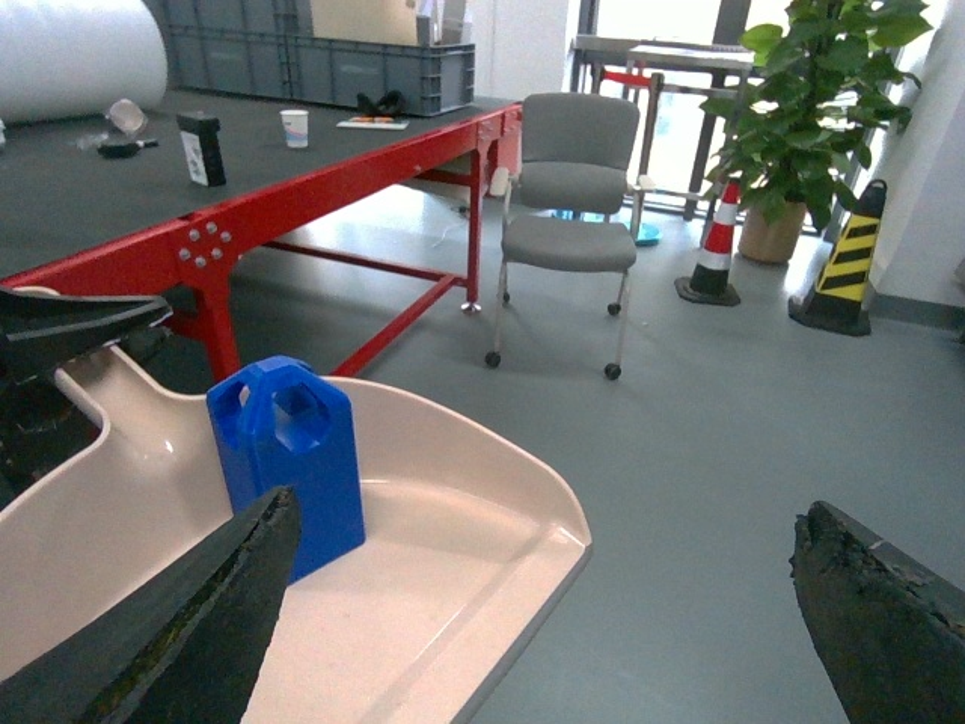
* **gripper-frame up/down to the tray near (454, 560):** down by 14.4 centimeters
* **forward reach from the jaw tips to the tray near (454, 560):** 12.1 centimeters
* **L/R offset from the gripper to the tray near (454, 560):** left by 2.9 centimeters
